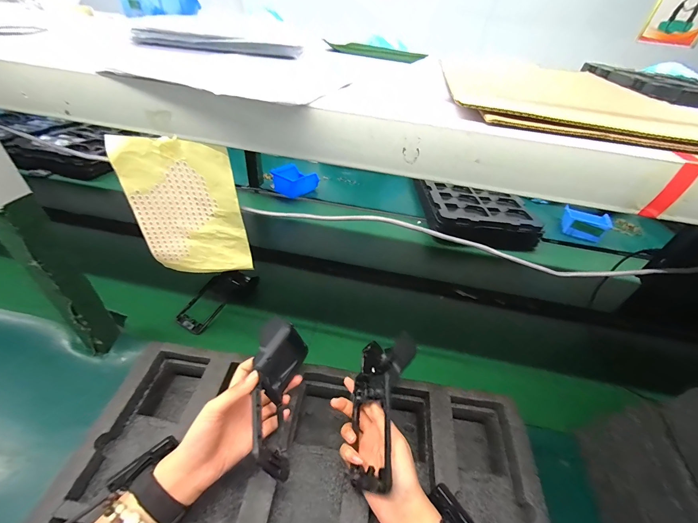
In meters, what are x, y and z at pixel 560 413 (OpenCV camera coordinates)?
(0.366, 0.263, 0.522)

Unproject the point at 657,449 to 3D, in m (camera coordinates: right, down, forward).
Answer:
(0.387, 0.235, 0.377)

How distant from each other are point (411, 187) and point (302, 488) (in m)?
1.078

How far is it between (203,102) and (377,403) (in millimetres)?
381

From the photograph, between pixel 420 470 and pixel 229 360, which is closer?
pixel 420 470

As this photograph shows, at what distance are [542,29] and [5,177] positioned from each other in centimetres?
249.1

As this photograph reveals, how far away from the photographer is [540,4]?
1711 mm

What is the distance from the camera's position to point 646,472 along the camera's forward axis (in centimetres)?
38.4

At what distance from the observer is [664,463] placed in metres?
0.367

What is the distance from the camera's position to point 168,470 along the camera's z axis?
32.3 cm

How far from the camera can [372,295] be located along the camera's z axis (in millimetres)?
691

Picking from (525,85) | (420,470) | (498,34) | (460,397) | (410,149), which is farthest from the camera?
(498,34)

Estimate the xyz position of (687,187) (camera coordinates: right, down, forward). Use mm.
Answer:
(276, -61, 246)

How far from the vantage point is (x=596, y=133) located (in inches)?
9.92

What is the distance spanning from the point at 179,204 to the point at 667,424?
653 millimetres

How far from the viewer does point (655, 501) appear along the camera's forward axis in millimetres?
367

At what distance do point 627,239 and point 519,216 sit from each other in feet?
1.497

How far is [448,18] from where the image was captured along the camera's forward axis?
1.619 m

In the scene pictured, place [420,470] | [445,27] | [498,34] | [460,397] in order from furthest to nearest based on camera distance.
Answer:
[498,34] → [445,27] → [460,397] → [420,470]

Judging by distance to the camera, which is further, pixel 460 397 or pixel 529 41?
pixel 529 41

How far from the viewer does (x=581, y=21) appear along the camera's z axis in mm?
1746

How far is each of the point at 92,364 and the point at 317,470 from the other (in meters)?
0.441

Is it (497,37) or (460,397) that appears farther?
(497,37)
